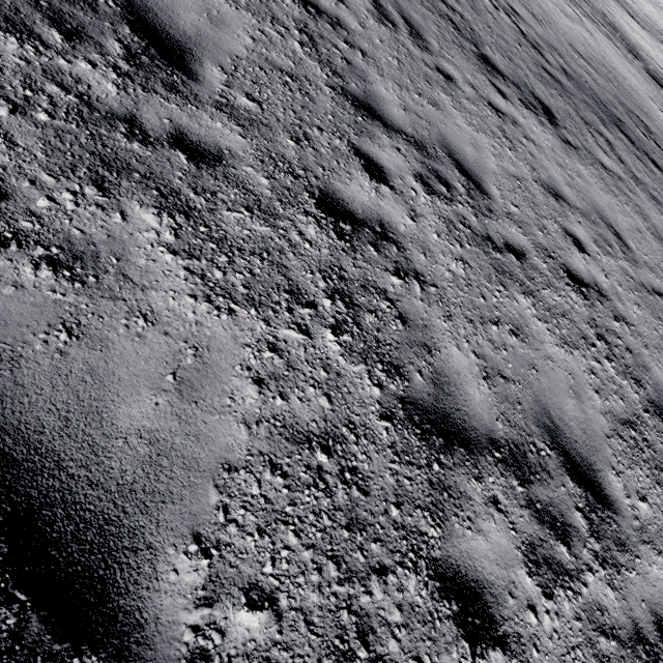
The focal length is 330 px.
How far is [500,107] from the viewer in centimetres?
689

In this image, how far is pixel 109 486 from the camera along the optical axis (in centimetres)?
161

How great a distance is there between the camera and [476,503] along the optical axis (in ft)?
8.37

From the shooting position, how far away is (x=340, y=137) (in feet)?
12.6

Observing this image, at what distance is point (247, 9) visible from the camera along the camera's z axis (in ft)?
13.3

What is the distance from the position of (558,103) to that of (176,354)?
12.0 metres

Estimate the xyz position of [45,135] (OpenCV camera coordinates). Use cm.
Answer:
(-191, -131, 221)

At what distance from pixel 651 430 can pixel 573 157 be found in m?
6.44

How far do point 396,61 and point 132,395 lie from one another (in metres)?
6.47

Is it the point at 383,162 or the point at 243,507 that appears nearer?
the point at 243,507

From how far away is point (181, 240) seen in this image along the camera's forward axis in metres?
2.35

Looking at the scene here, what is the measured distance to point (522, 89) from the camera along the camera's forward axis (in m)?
8.14

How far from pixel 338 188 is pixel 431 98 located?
140 inches

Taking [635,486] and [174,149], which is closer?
[174,149]

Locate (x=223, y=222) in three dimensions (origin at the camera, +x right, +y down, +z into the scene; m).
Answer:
(-0.84, -0.85, 2.58)

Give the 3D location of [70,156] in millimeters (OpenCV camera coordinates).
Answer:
(-1751, -1173, 2229)

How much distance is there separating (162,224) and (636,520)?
511 centimetres

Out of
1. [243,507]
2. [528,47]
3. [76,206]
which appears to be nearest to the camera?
[243,507]

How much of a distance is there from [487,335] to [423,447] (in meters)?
1.61

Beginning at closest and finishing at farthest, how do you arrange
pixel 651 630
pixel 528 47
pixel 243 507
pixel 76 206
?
1. pixel 243 507
2. pixel 76 206
3. pixel 651 630
4. pixel 528 47

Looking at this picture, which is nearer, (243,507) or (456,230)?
(243,507)

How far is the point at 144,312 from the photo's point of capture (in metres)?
2.02

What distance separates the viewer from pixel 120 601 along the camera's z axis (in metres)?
1.46
